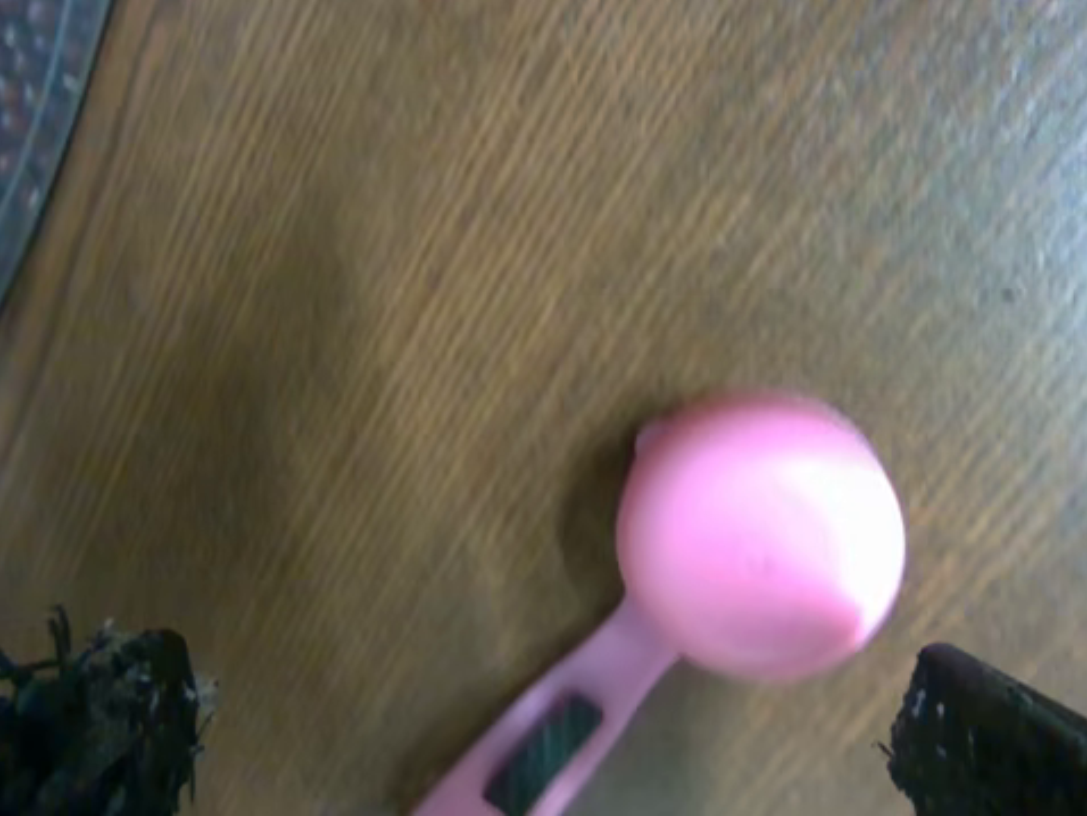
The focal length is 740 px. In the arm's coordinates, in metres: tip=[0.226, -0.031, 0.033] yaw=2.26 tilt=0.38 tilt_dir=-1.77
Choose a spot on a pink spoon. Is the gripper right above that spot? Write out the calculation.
Pink spoon: pixel (758, 533)
Where the gripper would land: (617, 561)
Gap right in the picture ≈ 0.025 m
Gap up in the picture ≈ 0.013 m
Picture right, in the arm's axes = (cos(yaw), sin(yaw)) = (cos(2.26), sin(2.26)) = (-0.636, 0.772)
Picture up, in the arm's axes = (-sin(yaw), cos(yaw)) = (-0.772, -0.636)
Move = gap right * picture right + gap up * picture up = 0.025 * (-0.636, 0.772) + 0.013 * (-0.772, -0.636) = (-0.026, 0.011) m
New position = tip + move = (0.226, -0.031) + (-0.026, 0.011) = (0.200, -0.020) m
Distance to move = sqrt((-0.026)^2 + 0.011^2) = 0.028 m
Lined up (within 0.02 m)? 0.028 >= 0.02, so no
